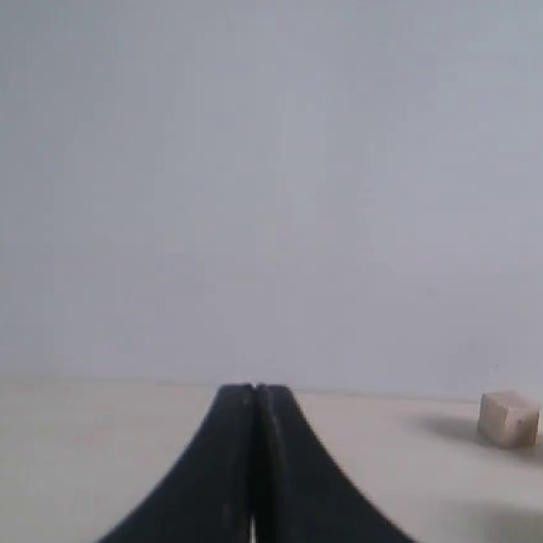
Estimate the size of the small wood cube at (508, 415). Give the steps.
Actual size ≈ 5.6 cm
Opposite edges: (505, 447), (512, 391)
Size in the image = √((512 − 505)² + (447 − 391)²) = 56 px
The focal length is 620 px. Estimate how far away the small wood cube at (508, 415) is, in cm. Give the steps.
Depth = focal length × actual size / size in the image = 620 × 5.6 / 56 = 62.0 cm
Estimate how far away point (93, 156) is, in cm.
65.8
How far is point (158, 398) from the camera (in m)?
0.69
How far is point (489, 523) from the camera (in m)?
0.49
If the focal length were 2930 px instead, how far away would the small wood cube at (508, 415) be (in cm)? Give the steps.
Depth = focal length × actual size / size in the image = 2930 × 5.6 / 56 = 293.0 cm
